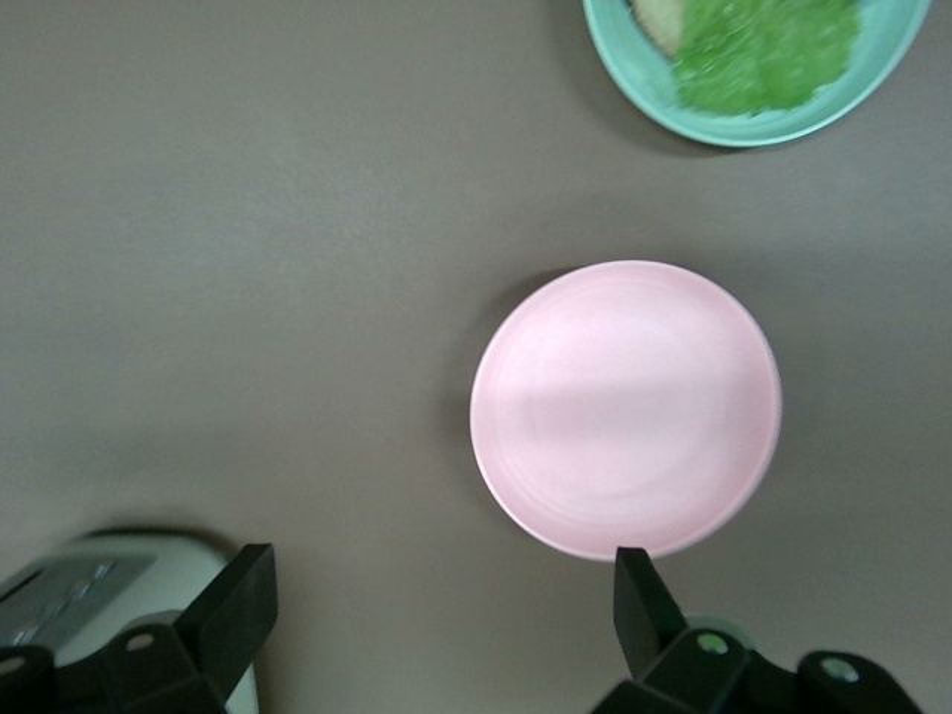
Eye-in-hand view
Is the pink plate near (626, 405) left or right of the gripper, and by how much? (in cm) Round it.
right by 11

How much reach is still needed along the approach axis to get level with the pink plate? (in cm) Round it.
23

As the gripper's camera sees it, which way, up or down, to aim at the pink plate?
up

